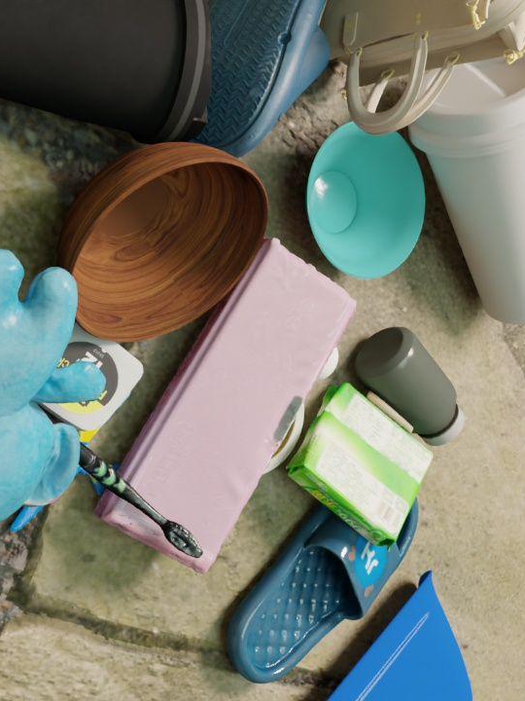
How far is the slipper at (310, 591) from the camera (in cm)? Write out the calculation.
Edge pixels: (416, 502), (286, 673)
Real span across the line of sight ~ 17.7 cm
Apparent span = sqrt((416 - 286)**2 + (673 - 502)**2) = 215 px
Focal length ~ 890 px
Distance from the camera = focal length * real span / apparent span = 890 * 17.7 / 215 = 73.3 cm
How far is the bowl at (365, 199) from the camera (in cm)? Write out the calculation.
Edge pixels: (354, 123), (354, 277)
Real span across the line of sight ~ 12.2 cm
Apparent span = 277 - 123 = 154 px
Distance from the camera = focal length * real span / apparent span = 890 * 12.2 / 154 = 70.5 cm
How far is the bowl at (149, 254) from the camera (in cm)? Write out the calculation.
Edge pixels: (58, 241), (263, 241)
Real span across the line of sight ~ 13.3 cm
Apparent span = 263 - 58 = 205 px
Distance from the camera = focal length * real span / apparent span = 890 * 13.3 / 205 = 57.7 cm
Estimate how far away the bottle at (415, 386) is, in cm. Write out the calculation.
Edge pixels: (367, 338), (453, 438)
Real span across the line of sight ~ 11.4 cm
Apparent span = sqrt((453 - 367)**2 + (438 - 338)**2) = 132 px
Distance from the camera = focal length * real span / apparent span = 890 * 11.4 / 132 = 76.9 cm
